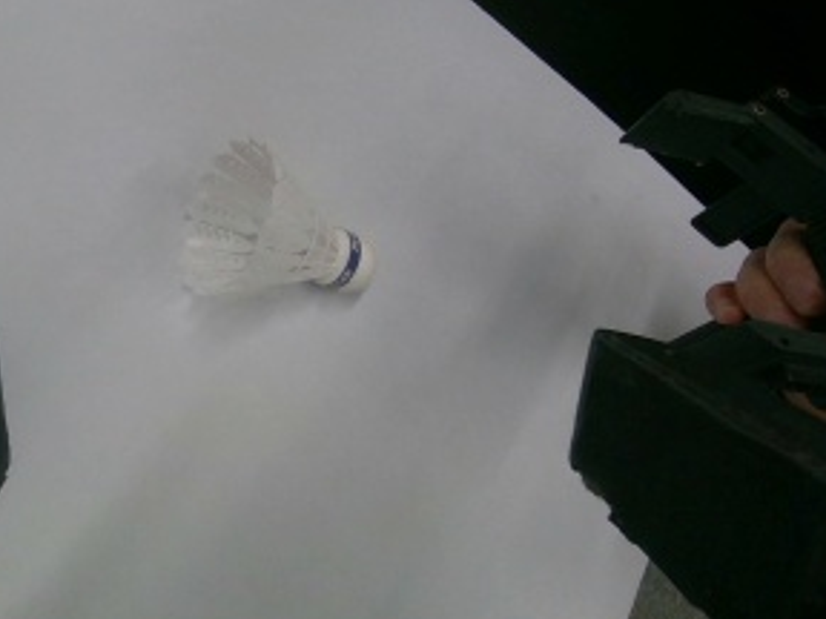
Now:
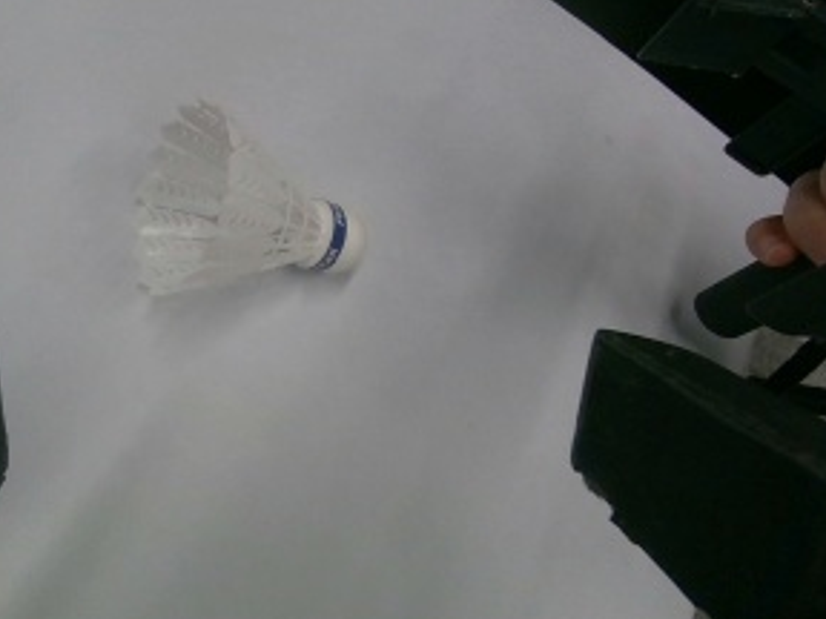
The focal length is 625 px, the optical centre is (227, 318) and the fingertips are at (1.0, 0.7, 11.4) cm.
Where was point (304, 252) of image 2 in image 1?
[323, 270]
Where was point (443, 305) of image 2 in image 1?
[440, 329]
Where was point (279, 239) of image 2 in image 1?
[304, 258]
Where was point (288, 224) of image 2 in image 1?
[313, 247]
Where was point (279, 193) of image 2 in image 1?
[308, 220]
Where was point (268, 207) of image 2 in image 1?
[299, 231]
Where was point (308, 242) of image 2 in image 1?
[327, 262]
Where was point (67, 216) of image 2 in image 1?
[127, 223]
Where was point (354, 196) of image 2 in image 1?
[370, 229]
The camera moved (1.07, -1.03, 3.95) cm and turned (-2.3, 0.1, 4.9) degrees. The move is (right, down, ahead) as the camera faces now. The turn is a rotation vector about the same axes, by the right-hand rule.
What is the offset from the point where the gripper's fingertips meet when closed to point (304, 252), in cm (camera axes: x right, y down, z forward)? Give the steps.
Same point in image 1: (323, 270)
Lens distortion: small
With the camera's turn undone = (323, 270) rotated by (2.3, -0.1, -4.9) degrees = (317, 237)
Parallax in y = 237 - 252 = -15 px
Pixels from centre = 237 - 318 = -81 px
Depth = (focal length × move down - pixels from centre × move ahead) / parallax = (625 × (-1.03) - (-81) × 3.95) / (-15) = (-643.75 - (-319.95)) / (-15) = -323.8 / (-15) = 21.6 cm
Right of the camera = (x - centre x) × depth / focal length = (304 - 227) × 21.6 / 625 = 2.7 cm
Down from the camera = (y - centre y) × depth / focal length = (252 - 318) × 21.6 / 625 = -2.3 cm
Offset = (right, down, depth) - fingertips = (2.7, -2.3, 21.6) - (1.0, 0.7, 11.4) = (1.7, -3.0, 10.2) cm
Would closing now pinch that exact spot? no
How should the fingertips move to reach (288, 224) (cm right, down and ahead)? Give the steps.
Same point in image 1: (313, 247)
Lens distortion: small
With the camera's turn undone = (313, 247) rotated by (2.3, -0.1, -4.9) degrees = (305, 214)
Parallax in x = 305 - 288 = 17 px
Pixels from centre = 305 - 227 = 78 px
Depth = (focal length × move right - pixels from centre × move ahead) / parallax = (625 × 1.07 - 78 × 3.95) / 17 = (668.75 - 308.1) / 17 = 360.65 / 17 = 21.2 cm
Right of the camera = (x - centre x) × depth / focal length = (288 - 227) × 21.2 / 625 = 2.1 cm
Down from the camera = (y - centre y) × depth / focal length = (224 - 318) × 21.2 / 625 = -3.2 cm
Offset = (right, down, depth) - fingertips = (2.1, -3.2, 21.2) - (1.0, 0.7, 11.4) = (1.1, -3.9, 9.8) cm
Would closing now pinch that exact spot? no
